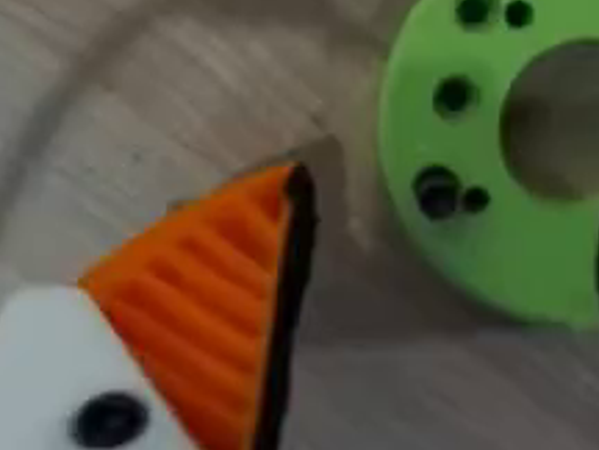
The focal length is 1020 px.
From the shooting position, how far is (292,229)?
0.189 m

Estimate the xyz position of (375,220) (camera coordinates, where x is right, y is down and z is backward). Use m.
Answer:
(0.018, -0.001, -0.232)

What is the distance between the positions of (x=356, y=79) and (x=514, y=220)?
0.048 meters

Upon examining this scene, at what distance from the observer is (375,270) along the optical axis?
0.769 feet

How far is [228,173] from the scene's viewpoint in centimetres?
23.3

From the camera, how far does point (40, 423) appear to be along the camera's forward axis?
148mm

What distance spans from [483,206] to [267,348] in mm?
65

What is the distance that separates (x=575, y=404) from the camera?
0.778 feet

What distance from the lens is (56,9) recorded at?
0.229m

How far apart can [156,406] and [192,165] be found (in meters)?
0.090

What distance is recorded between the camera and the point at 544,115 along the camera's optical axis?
0.729 ft

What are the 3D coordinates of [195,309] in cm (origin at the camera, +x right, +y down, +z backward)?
(-1.7, 1.4, -17.6)

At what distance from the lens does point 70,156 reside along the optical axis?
0.235m

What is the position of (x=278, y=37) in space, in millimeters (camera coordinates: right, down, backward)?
(-4, -42, -226)

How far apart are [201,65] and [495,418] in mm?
106

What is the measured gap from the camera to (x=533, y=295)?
0.213 m
